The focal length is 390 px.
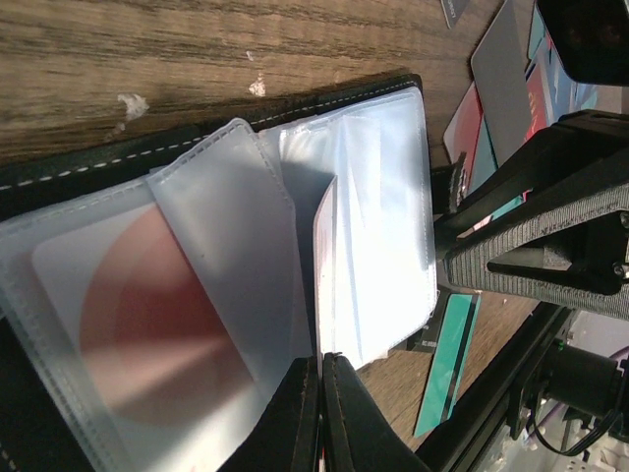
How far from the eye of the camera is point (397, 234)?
0.141 metres

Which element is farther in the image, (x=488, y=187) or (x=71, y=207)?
(x=488, y=187)

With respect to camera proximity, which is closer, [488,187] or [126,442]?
[126,442]

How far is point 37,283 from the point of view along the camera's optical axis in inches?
2.53

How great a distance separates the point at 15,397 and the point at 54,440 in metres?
0.013

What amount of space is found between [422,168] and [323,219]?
5.7 cm

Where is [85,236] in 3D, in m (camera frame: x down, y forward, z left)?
(-0.001, 0.067, 0.041)

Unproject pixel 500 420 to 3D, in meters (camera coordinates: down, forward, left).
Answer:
(0.172, 0.362, -0.173)

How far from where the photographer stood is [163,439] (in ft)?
0.279

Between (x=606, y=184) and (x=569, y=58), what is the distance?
6.1 centimetres

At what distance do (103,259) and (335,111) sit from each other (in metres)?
0.078

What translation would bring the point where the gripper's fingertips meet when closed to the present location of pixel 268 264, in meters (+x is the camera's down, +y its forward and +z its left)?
(-0.029, 0.000, 0.013)

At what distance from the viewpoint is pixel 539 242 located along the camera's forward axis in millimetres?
178

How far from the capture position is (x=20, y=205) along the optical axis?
0.212 ft

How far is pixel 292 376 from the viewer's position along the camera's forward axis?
0.262ft

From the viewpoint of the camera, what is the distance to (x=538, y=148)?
0.167 m

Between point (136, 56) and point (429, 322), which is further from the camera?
point (429, 322)

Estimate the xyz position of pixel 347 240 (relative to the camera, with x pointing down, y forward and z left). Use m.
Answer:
(0.000, 0.123, -0.009)

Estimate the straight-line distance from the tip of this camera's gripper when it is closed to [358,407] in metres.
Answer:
0.030

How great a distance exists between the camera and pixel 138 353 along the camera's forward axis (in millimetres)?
77

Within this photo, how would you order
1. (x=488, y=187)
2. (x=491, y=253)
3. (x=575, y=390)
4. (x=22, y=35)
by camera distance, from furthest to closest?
(x=575, y=390)
(x=488, y=187)
(x=491, y=253)
(x=22, y=35)

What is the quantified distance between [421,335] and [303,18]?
0.157m

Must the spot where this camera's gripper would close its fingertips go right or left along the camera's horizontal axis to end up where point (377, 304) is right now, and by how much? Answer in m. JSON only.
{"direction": "right", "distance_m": 0.021}

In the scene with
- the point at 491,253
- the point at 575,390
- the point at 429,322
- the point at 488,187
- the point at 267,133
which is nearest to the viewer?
the point at 267,133

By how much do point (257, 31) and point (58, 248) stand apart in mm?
70

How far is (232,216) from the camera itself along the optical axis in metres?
0.085

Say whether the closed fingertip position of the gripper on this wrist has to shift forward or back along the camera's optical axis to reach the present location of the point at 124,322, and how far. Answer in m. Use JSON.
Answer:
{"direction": "back", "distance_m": 0.022}
